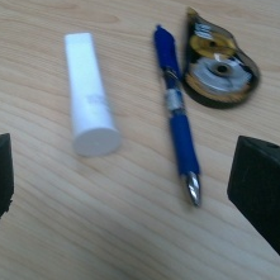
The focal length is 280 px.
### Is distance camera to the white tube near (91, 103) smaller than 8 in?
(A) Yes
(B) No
A

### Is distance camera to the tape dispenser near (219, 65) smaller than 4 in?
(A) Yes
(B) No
B

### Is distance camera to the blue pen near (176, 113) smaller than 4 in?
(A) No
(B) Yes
A

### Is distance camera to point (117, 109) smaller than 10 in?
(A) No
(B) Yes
B

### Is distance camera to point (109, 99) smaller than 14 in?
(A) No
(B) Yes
B

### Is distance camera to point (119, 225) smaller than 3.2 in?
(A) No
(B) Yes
A

